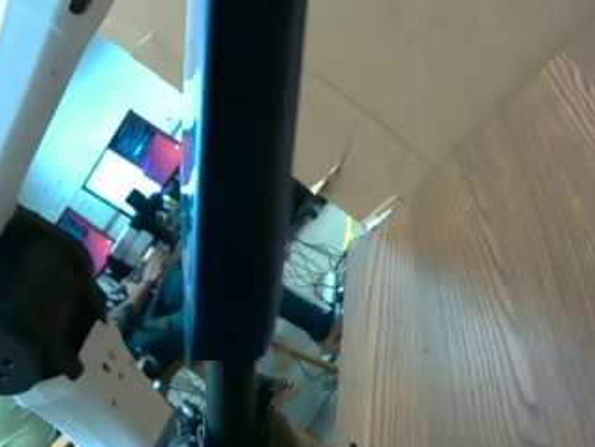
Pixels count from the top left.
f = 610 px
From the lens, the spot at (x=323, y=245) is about 331cm away.
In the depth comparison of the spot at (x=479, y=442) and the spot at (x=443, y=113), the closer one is the spot at (x=479, y=442).
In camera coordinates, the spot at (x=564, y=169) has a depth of 65cm.
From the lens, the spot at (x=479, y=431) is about 53cm away.
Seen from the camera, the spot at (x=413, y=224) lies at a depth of 86cm.
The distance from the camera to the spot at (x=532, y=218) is 64cm.
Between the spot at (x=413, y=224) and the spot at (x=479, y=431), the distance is 37cm.
